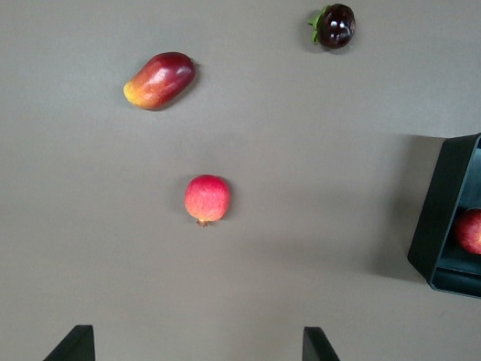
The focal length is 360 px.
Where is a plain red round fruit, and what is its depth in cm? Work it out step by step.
Location: (208, 191)
Edge pixels: (194, 178), (220, 218)
Apparent span = √((220 - 194)² + (218 - 178)²) = 48 px
Actual span ≈ 7.8 cm
Depth = focal length × actual span / apparent span = 360 × 7.8 / 48 = 58.5 cm
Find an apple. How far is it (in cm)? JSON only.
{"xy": [480, 229], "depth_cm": 55.1}
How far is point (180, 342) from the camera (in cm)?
70.7
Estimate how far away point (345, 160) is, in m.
0.60
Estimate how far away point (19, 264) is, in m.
0.70
